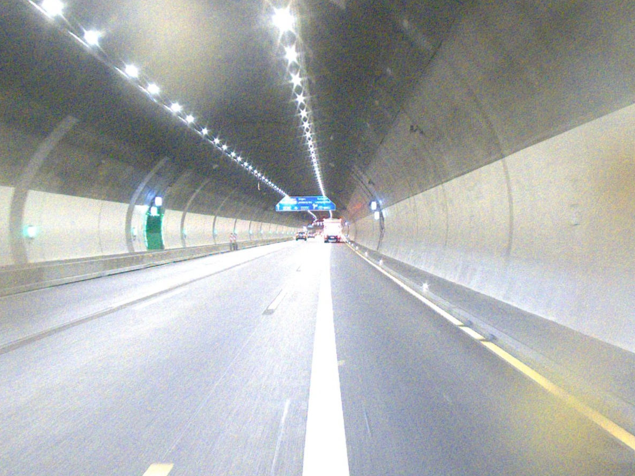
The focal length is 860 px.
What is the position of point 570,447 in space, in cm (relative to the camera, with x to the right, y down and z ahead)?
(183, 145, 619)

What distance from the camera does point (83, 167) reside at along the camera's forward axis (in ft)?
138

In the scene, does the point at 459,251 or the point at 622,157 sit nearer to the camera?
the point at 622,157

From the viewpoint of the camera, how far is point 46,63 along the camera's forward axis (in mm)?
28664

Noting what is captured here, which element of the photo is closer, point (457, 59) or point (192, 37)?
point (457, 59)

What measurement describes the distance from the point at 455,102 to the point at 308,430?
1534 centimetres

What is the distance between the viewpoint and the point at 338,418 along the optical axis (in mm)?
7116

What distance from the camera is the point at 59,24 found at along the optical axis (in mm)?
25527

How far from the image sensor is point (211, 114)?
4937 cm

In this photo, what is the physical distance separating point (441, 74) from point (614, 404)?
13717 mm

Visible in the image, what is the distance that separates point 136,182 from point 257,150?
19628mm

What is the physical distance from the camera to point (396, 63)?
23201mm

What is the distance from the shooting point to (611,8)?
10.3 metres

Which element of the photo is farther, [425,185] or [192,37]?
[425,185]

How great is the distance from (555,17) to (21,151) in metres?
26.1

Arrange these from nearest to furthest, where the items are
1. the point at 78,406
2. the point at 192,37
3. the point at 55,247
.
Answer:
the point at 78,406 < the point at 192,37 < the point at 55,247

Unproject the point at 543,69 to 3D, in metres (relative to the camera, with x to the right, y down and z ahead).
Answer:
(3.65, -2.60, 13.80)

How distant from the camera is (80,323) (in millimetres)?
14068

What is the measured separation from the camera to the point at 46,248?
3930 cm

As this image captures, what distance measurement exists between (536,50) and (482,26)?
5.91 ft

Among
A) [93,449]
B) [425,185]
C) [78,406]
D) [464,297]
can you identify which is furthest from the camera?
[425,185]

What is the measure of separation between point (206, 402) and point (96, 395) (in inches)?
41.9

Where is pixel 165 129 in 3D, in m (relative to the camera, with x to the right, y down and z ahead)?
(-8.47, -5.74, 48.24)
